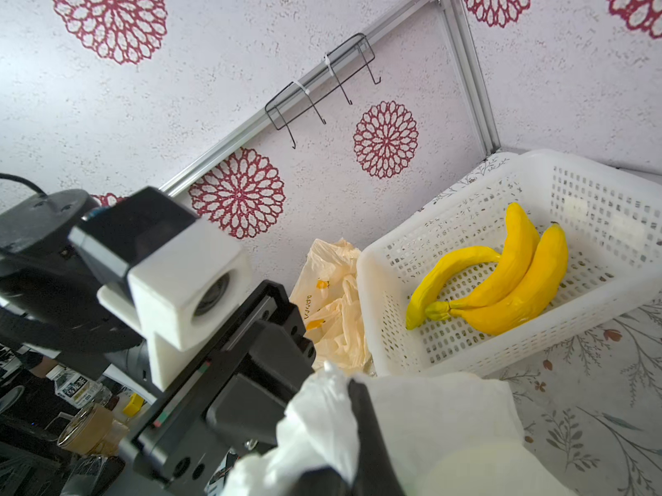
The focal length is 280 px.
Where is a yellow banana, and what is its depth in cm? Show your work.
Position in the image: (473, 255)
Edge pixels: (406, 311), (484, 246)
Size in the image = √((484 − 406)² + (311 − 246)²) = 102 px
Real size ≈ 16.6 cm
Distance from the camera = focal length × real size ÷ size in the image = 280 × 16.6 ÷ 102 = 45.6 cm
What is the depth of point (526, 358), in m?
0.34
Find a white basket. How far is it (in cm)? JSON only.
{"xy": [639, 231], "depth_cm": 31.3}
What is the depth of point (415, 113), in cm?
68.3
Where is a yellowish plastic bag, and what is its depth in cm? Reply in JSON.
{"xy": [324, 294], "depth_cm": 55.5}
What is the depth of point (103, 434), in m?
0.66
